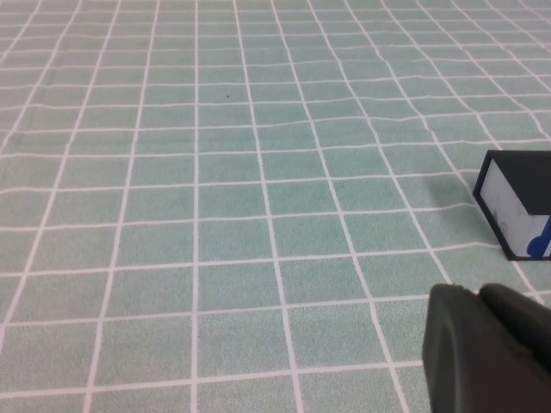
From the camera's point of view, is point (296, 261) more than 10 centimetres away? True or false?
true

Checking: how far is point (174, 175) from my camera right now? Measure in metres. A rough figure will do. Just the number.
0.37

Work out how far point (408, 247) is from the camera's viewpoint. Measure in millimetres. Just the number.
315

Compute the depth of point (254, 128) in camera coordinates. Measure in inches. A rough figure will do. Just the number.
17

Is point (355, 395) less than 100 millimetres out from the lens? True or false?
false

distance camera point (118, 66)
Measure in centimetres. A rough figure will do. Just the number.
50

